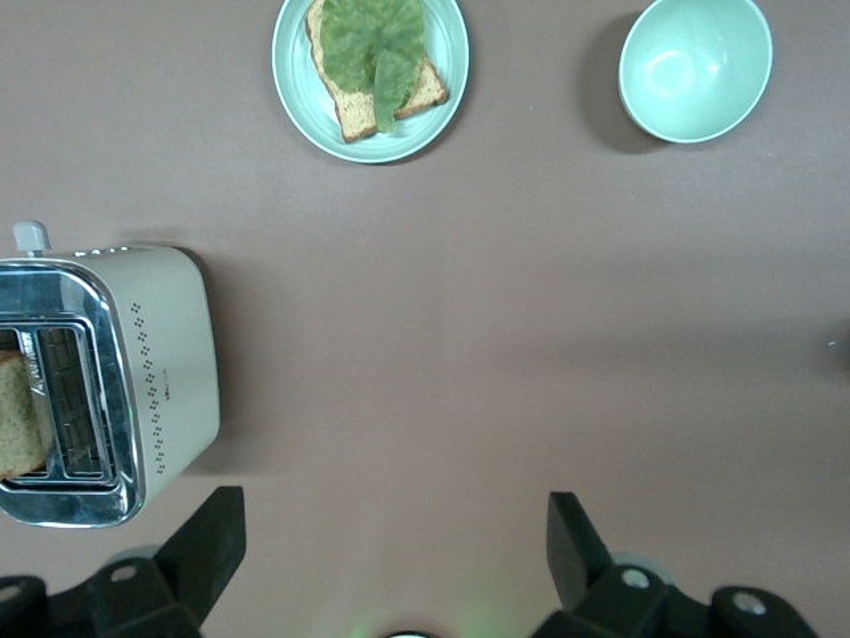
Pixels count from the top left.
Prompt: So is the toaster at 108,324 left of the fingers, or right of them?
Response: The toaster at 108,324 lies to the gripper's left.

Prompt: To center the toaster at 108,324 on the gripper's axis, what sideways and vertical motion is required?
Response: It's 26.1 cm left and 3.8 cm up in the gripper's frame.

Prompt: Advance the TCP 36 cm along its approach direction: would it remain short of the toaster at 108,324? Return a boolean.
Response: False

